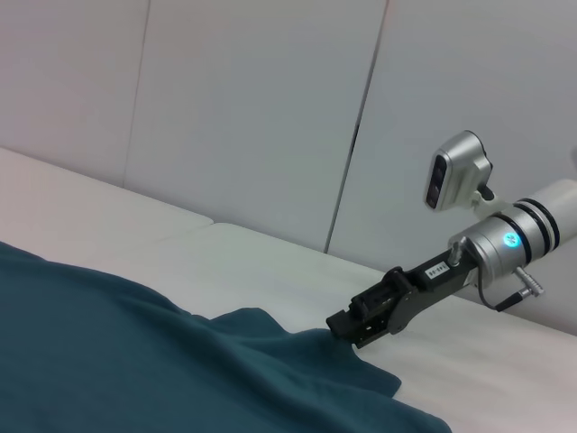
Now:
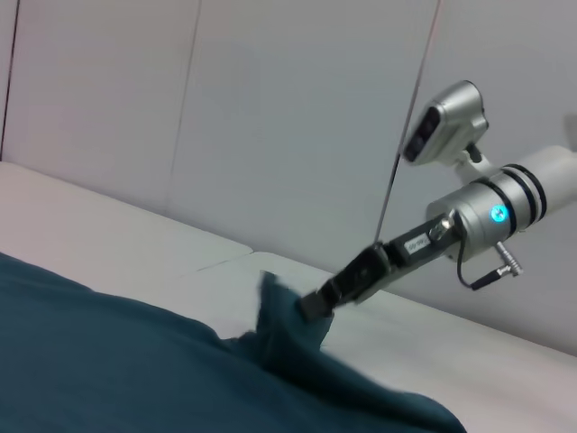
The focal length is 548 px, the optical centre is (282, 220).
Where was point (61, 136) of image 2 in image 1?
[12, 106]
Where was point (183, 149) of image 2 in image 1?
[140, 119]
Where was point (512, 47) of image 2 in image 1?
[467, 15]
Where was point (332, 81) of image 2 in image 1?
[290, 49]
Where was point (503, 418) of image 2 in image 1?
[452, 375]
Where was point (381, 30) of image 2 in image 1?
out of view
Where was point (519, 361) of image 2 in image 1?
[470, 323]
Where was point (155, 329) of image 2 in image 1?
[108, 297]
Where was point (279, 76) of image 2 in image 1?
[237, 43]
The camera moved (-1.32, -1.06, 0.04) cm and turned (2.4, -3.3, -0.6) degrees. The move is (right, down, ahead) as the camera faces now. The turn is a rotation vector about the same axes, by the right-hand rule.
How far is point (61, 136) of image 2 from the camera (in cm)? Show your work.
Same point in image 1: (12, 106)
Lens distortion: small
Without the rotation = (12, 106) rotated by (-2.4, 3.3, 0.6) degrees = (53, 130)
Parallax in x = 53 - 61 = -8 px, too small to triangulate
Estimated depth ≈ 105.1 cm
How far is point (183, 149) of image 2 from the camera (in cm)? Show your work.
Same point in image 1: (140, 119)
Lens distortion: small
Without the rotation = (140, 119) rotated by (-2.4, 3.3, 0.6) degrees = (175, 142)
Parallax in x = 175 - 183 = -8 px, too small to triangulate
Estimated depth ≈ 95.5 cm
